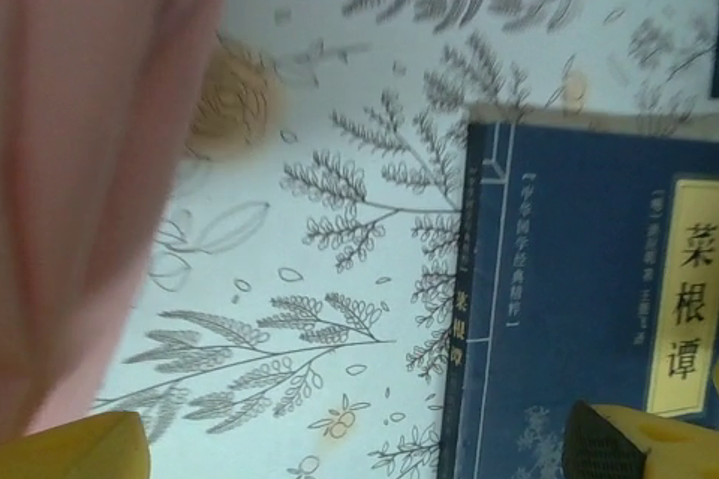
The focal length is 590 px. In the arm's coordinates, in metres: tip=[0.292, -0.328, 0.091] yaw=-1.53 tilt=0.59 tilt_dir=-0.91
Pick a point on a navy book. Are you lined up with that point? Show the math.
Navy book: at (605, 249)
Where the gripper would land: (236, 327)
Gap right in the image ≈ 0.125 m
Gap up in the image ≈ 0.011 m
Image right, in the arm's axes = (cos(yaw), sin(yaw)) = (cos(-1.53), sin(-1.53)) = (0.041, -0.999)
Image up, in the arm's axes = (-sin(yaw), cos(yaw)) = (0.999, 0.041)
Move = gap right × image right + gap up × image up = 0.125 × (0.041, -0.999) + 0.011 × (0.999, 0.041) = (0.016, -0.124) m
Target = tip + move = (0.292, -0.328) + (0.016, -0.124) = (0.308, -0.452) m
Length of the move = √(0.016² + (-0.124)²) = 0.125 m
Lined up (within 0.02 m)? 0.125 ≥ 0.02, so no
